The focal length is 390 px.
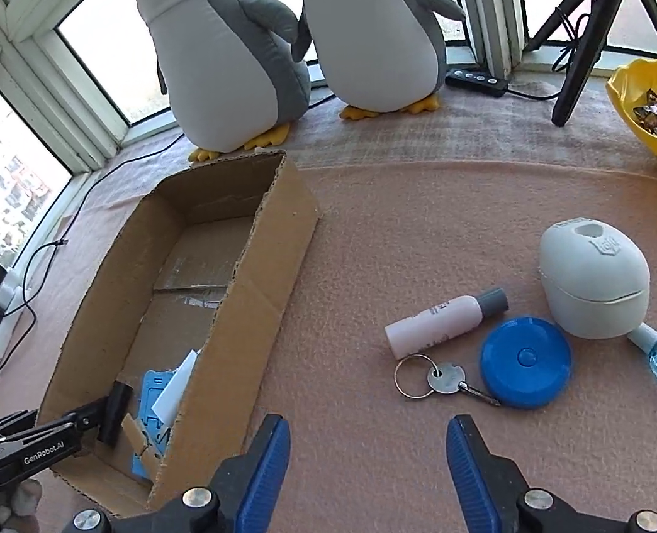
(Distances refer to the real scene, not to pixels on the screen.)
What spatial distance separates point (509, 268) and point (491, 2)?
271 millimetres

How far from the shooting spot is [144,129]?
64.4cm

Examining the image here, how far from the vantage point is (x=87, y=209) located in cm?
58.2

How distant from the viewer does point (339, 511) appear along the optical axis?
0.18 meters

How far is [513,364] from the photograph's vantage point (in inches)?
6.93

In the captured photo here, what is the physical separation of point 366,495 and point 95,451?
23.9 cm

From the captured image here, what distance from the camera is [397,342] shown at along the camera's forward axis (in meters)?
0.20

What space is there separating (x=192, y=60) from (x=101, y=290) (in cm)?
25.5

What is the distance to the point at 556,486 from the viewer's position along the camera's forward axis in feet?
0.46

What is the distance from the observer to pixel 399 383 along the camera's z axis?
0.680 feet

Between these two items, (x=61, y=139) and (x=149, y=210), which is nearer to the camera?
(x=149, y=210)

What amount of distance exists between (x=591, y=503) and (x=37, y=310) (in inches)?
26.26

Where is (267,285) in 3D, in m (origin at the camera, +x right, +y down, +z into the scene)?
(-0.038, 0.012, 0.242)

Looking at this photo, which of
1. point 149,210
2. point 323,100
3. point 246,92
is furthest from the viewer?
point 323,100

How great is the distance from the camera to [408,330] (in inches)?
8.06

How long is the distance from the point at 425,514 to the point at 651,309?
17.6 centimetres

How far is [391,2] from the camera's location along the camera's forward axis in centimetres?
28.1

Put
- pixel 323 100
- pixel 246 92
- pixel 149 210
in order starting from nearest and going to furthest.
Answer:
pixel 149 210, pixel 246 92, pixel 323 100

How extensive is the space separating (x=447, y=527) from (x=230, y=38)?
444 mm

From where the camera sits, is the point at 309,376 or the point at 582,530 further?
the point at 309,376

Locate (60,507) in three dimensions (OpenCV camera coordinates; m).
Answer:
(-0.262, 0.208, 0.246)

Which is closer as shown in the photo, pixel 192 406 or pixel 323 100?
pixel 192 406

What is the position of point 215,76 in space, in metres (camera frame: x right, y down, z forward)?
(-0.125, -0.209, 0.375)
